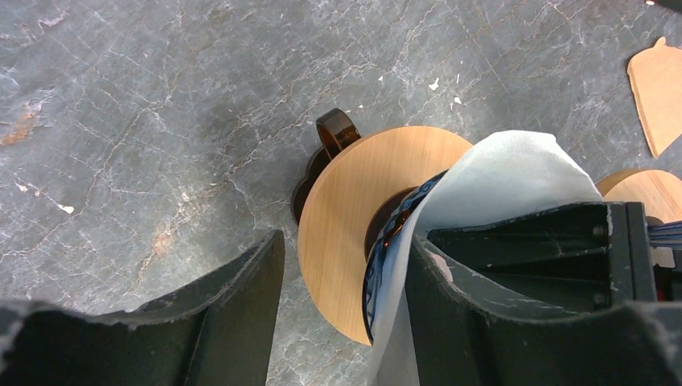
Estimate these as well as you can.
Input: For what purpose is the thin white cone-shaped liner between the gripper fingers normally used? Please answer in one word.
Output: Filtering
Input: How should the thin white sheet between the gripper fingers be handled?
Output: Gently, without tearing or crushing it.
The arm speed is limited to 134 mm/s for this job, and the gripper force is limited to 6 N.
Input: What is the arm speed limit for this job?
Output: 134 mm/s
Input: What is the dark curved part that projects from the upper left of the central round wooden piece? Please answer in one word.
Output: Handle
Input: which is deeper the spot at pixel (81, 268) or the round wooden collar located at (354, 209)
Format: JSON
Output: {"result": "spot at pixel (81, 268)"}
